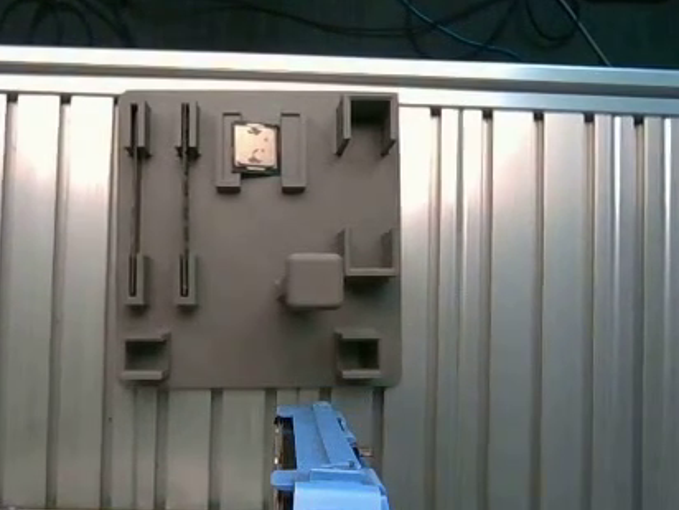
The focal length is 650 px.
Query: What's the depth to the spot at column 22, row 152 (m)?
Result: 0.468 m
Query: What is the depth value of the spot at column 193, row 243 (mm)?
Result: 467 mm
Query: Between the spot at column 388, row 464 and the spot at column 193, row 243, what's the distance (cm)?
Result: 21.6 cm
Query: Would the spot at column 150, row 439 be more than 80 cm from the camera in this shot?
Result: no
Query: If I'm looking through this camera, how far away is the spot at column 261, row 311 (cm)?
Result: 47.0 cm
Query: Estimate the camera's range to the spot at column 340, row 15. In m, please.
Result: 1.361 m
